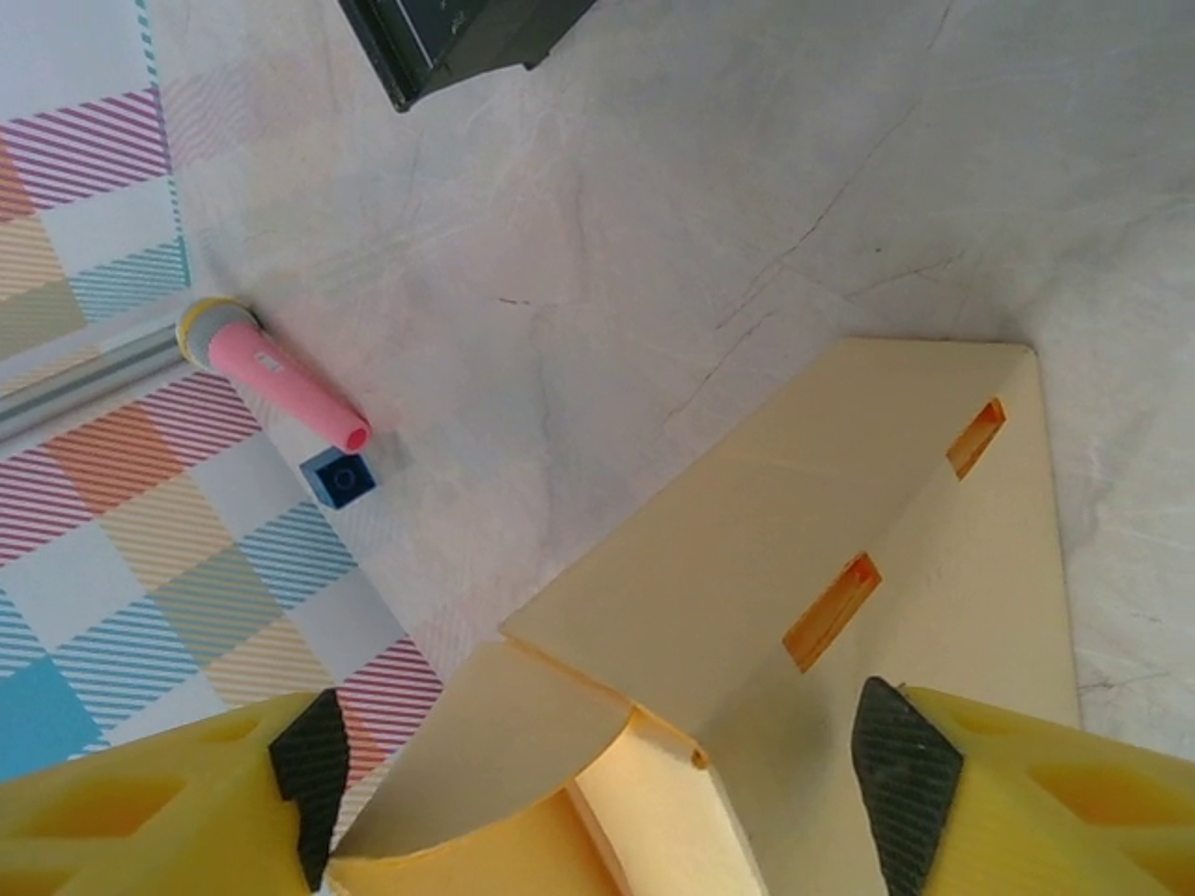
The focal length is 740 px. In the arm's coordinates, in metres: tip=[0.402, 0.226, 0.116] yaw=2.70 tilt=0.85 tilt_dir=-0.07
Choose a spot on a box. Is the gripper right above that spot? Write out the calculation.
Box: at (822, 504)
Spot straight below the gripper: (600, 727)
Offset right in the picture ≈ -0.001 m
Offset up in the picture ≈ 0.003 m
Picture right, in the arm's axes = (cos(yaw), sin(yaw)) = (cos(2.70), sin(2.70)) = (-0.904, 0.427)
Picture up, in the arm's axes = (-sin(yaw), cos(yaw)) = (-0.427, -0.904)
Move = offset right × picture right + offset up × picture up = -0.001 × (-0.904, 0.427) + 0.003 × (-0.427, -0.904) = (0.000, -0.003) m
Goal = tip + move = (0.402, 0.226) + (0.000, -0.003) = (0.402, 0.223) m
Length of the move = √(0.000² + (-0.003)²) = 0.003 m
Lined up (within 0.02 m)? 0.003 < 0.02, so yes
